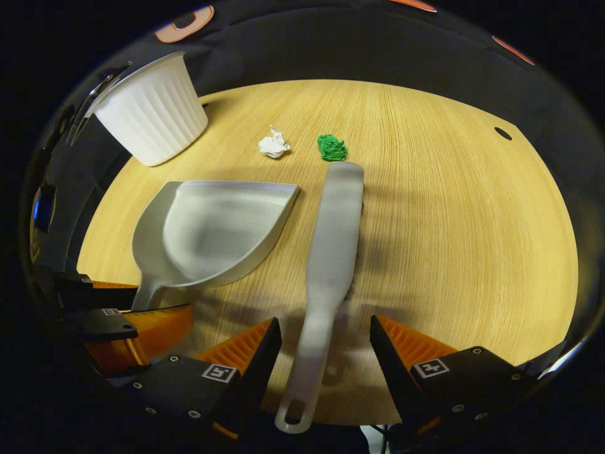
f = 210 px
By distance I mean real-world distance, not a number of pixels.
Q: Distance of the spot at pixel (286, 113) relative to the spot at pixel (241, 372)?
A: 39.1 cm.
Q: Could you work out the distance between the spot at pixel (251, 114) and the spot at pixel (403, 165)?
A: 29.8 cm.
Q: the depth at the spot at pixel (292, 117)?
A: 29.9 cm.
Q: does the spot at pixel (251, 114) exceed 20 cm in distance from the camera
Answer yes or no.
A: Yes.
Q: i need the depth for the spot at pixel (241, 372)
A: 7.1 cm.
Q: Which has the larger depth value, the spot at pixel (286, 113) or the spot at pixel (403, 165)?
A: The spot at pixel (286, 113).
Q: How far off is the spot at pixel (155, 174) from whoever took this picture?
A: 28.8 cm.
